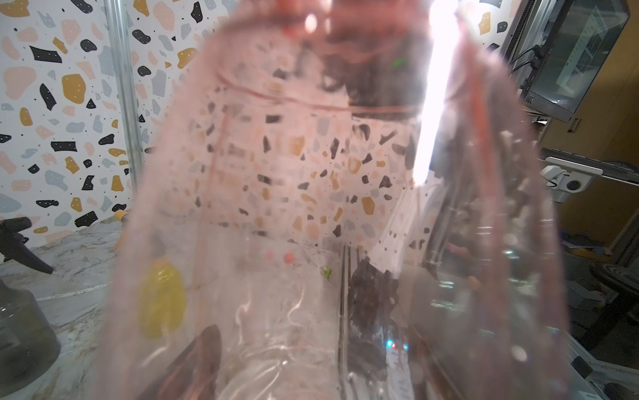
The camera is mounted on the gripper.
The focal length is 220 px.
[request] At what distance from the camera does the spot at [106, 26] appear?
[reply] About 585 mm
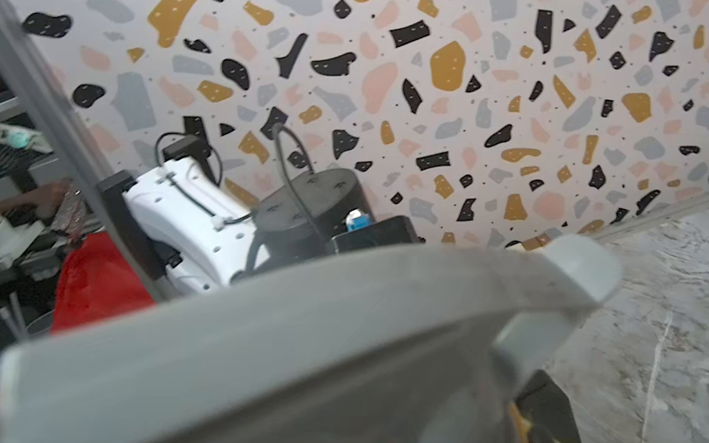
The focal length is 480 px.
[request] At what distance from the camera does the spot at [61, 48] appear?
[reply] About 623 mm
